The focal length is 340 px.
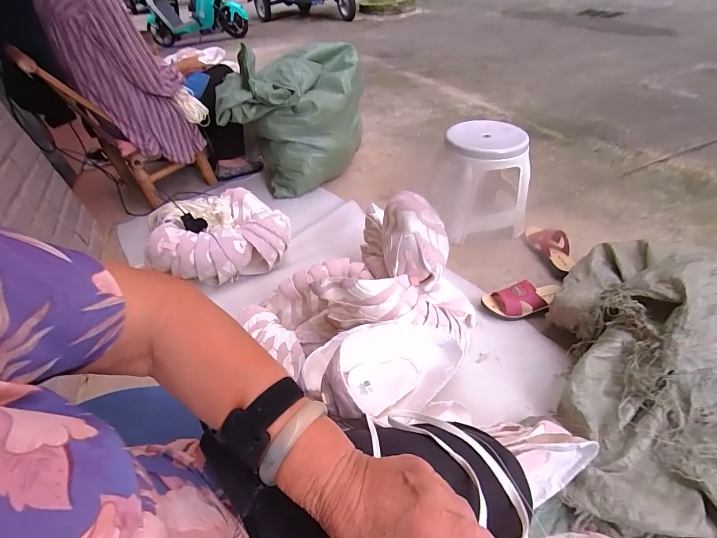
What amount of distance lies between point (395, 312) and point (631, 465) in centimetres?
49.0

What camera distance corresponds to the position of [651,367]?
64.9 centimetres

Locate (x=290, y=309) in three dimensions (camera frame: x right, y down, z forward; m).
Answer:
(-0.164, 0.097, 0.824)

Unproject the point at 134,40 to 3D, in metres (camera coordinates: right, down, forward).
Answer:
(-0.693, -0.706, 1.054)

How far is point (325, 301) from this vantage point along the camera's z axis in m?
0.721

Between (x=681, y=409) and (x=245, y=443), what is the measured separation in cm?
77.9

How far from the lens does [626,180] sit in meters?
1.382

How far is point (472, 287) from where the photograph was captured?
96.3 centimetres

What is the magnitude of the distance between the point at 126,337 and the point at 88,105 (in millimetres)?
1257

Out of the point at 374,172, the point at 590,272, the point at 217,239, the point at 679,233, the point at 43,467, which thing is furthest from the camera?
the point at 374,172

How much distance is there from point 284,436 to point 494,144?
1.022 meters

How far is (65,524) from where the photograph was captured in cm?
14.3

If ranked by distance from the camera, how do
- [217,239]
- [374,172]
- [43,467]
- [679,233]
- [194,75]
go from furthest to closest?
[374,172] > [194,75] > [679,233] > [217,239] > [43,467]

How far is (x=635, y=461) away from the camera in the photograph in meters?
0.607

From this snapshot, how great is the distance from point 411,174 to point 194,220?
89.8 centimetres

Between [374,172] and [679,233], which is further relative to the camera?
[374,172]

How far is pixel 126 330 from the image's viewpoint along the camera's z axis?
0.234 meters

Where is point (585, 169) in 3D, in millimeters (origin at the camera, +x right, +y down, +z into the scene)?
(974, -425, 1466)

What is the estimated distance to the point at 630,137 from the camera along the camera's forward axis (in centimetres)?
161.6

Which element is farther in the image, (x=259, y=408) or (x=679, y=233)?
(x=679, y=233)

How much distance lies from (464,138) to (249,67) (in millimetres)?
755

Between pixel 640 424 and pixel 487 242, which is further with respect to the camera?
pixel 487 242

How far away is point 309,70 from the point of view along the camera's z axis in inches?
55.81
